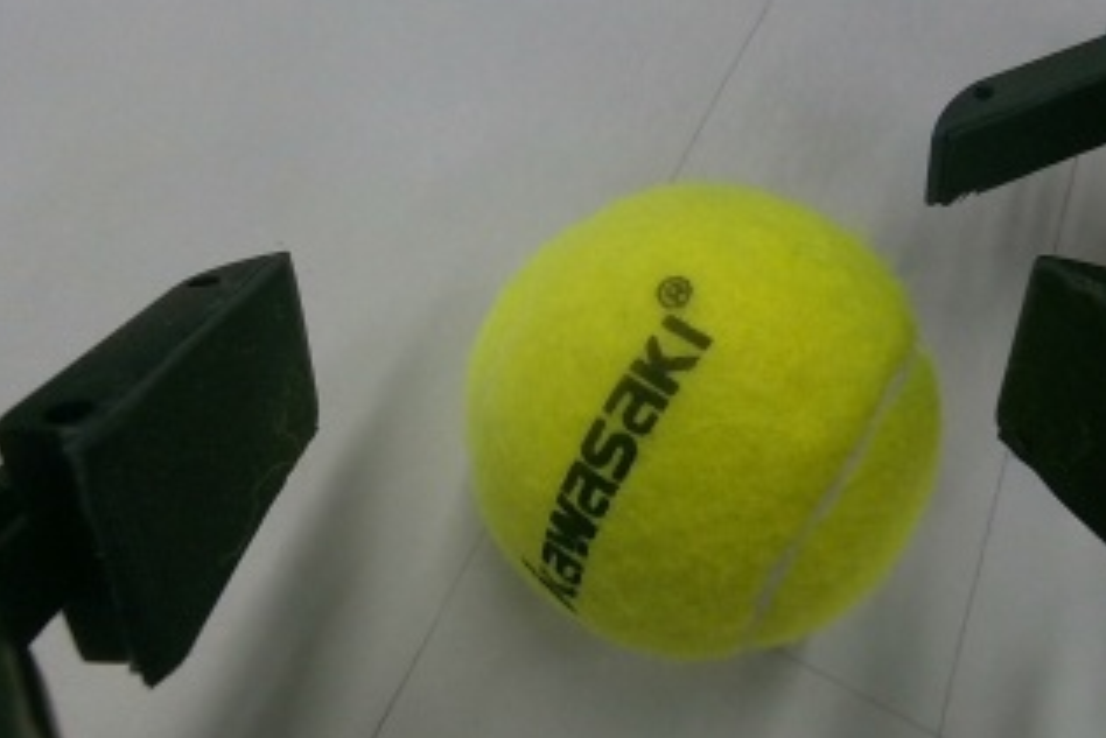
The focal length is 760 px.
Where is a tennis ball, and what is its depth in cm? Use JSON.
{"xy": [705, 393], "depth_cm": 8.2}
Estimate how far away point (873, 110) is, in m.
0.19
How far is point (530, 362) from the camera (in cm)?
9.1
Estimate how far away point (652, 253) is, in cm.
8.9
